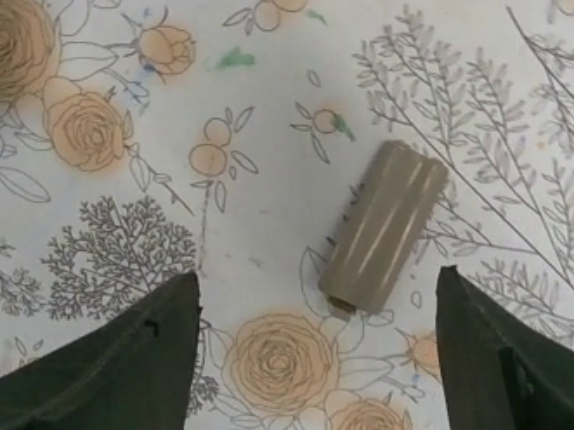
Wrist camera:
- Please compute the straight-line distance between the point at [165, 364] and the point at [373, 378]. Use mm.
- 139 mm
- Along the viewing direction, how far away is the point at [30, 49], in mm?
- 231 mm
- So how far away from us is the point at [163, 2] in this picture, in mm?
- 223 mm
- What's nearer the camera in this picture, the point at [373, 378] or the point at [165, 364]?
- the point at [165, 364]
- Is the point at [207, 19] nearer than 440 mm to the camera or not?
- yes
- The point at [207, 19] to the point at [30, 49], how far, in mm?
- 61 mm
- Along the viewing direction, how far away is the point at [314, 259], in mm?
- 237 mm
